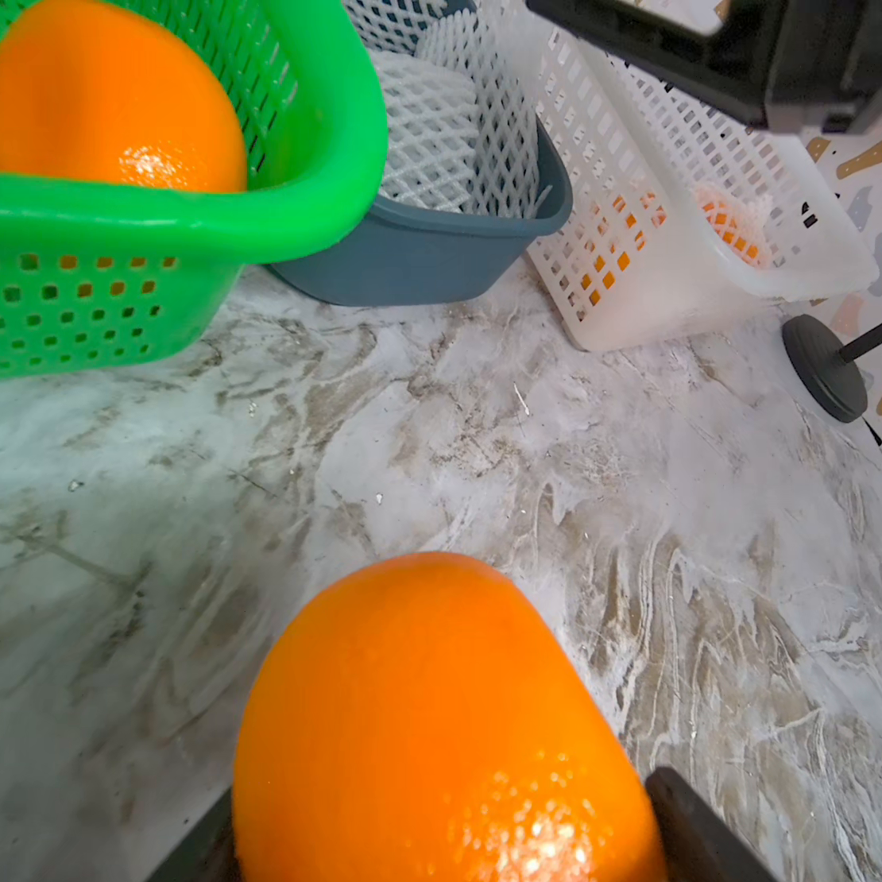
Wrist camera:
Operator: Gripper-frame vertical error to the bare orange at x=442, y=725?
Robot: Up: 3.0 cm.
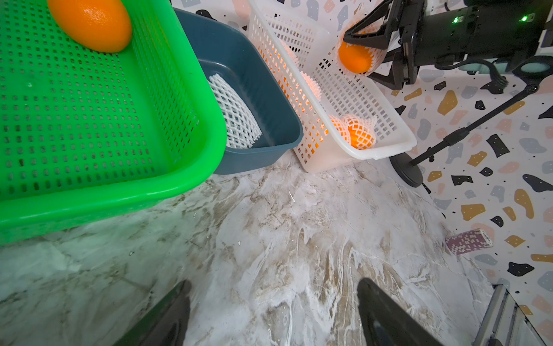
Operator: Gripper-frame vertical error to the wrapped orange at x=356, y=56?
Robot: Up: 11.2 cm.
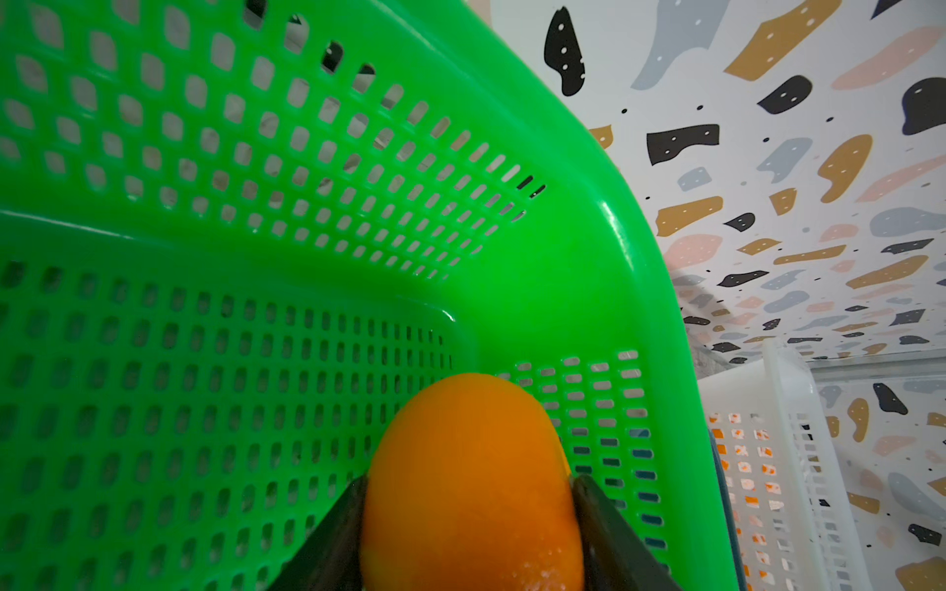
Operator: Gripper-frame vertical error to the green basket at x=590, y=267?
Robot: Up: 4.5 cm.
